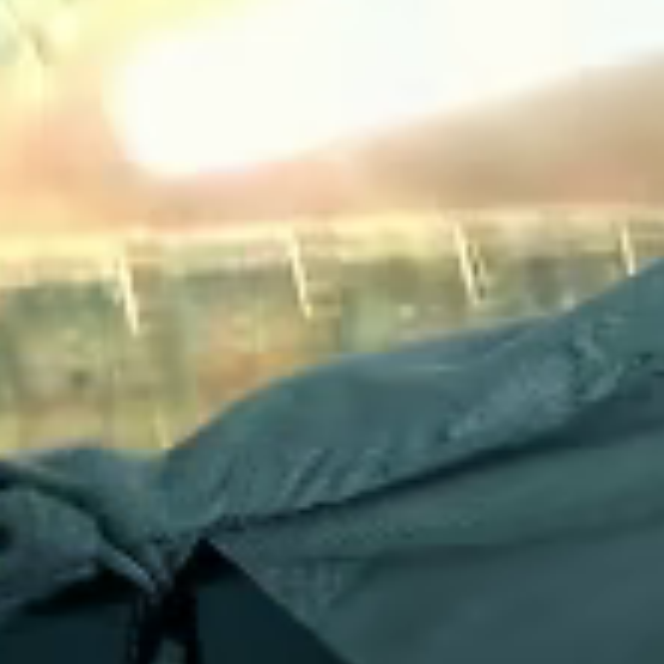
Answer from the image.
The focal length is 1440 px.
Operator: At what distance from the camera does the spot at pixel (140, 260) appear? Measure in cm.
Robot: It's 37.7 cm away.
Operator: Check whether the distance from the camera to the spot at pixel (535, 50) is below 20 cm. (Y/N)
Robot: N.
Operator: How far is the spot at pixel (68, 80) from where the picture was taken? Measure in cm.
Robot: That's 37.5 cm.
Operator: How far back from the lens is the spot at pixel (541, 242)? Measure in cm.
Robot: I'd estimate 39.9 cm.
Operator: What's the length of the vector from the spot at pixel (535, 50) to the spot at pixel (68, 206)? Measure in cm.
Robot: Roughly 13.3 cm in a straight line.
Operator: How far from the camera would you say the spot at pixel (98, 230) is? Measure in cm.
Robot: Approximately 37.5 cm.
